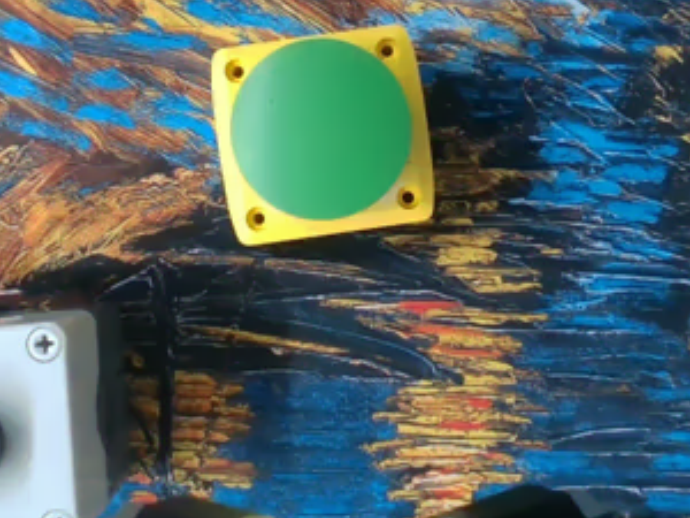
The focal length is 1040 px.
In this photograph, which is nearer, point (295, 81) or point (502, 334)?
point (295, 81)

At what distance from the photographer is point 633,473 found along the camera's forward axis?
42.7cm

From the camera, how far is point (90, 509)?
0.37 metres

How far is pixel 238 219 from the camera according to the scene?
36.3 centimetres

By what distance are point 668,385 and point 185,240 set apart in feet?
0.68

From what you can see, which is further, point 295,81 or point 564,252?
point 564,252

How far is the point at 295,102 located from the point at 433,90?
9.8cm

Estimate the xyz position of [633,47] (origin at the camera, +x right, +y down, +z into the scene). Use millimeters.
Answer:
(119, -87, 420)

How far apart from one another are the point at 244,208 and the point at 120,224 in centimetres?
8.7

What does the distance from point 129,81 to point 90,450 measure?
0.15m

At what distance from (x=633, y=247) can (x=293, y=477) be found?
6.61 inches

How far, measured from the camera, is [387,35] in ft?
1.17

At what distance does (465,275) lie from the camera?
424 millimetres

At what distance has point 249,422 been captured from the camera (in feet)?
1.41

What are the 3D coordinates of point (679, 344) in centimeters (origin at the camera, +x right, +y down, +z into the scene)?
(13.7, 3.5, 42.4)

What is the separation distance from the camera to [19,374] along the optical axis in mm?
349

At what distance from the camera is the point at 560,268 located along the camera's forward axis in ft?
1.39

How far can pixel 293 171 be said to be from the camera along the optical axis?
0.34 m

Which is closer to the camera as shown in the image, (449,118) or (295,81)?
(295,81)

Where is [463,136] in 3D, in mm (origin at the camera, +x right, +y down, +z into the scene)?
(49, -50, 424)
